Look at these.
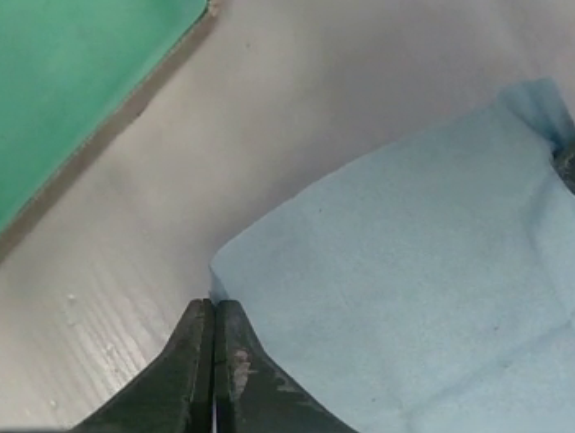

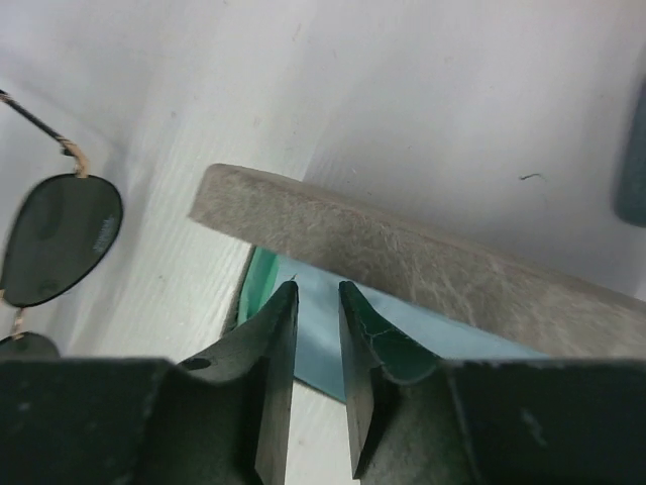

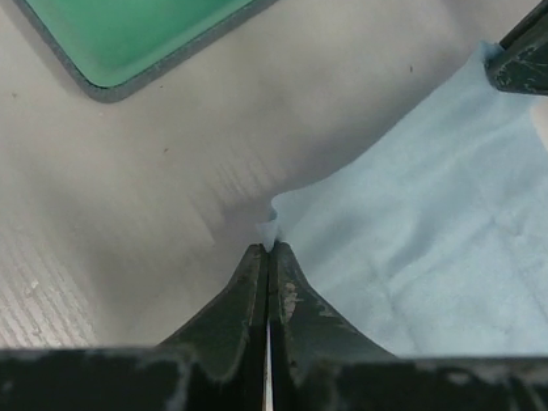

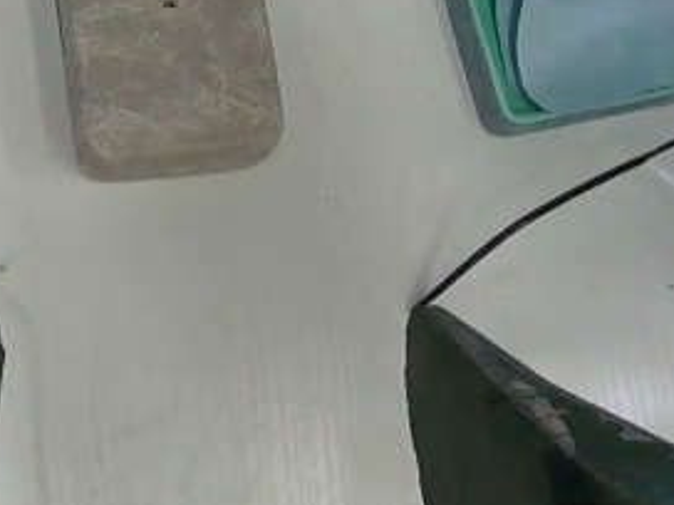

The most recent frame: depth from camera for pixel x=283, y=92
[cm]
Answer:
34.7
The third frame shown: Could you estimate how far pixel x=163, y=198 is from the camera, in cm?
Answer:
15.7
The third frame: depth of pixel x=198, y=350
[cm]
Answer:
7.6
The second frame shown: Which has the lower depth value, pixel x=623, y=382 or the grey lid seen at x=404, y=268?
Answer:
pixel x=623, y=382
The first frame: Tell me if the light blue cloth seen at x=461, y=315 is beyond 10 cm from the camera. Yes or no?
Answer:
yes
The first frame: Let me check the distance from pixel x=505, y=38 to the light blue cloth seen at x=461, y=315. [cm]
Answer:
7.8
